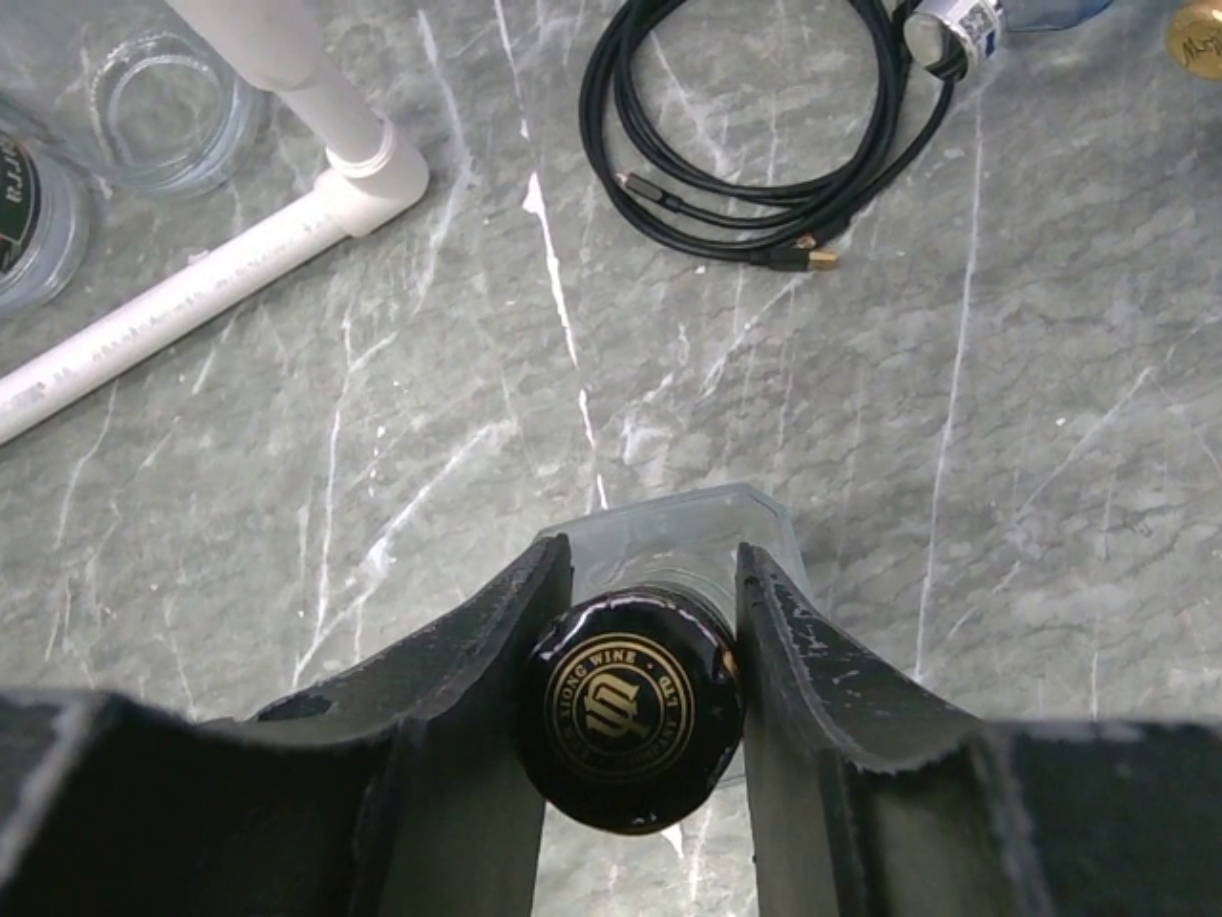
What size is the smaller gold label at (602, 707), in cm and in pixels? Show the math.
Actual size ≈ 1.9 cm
Opposite edges: (545, 707), (694, 707)
Apparent size = 694 - 545 = 149 px
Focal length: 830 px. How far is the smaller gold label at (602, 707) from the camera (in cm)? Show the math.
Depth = focal length × actual size / apparent size = 830 × 1.9 / 149 = 10.6 cm
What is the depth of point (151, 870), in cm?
3.8
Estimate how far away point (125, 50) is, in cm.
42.4
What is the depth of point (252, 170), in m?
0.426
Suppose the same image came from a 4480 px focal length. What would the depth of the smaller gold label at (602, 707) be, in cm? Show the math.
Depth = focal length × actual size / apparent size = 4480 × 1.9 / 149 = 57.1 cm
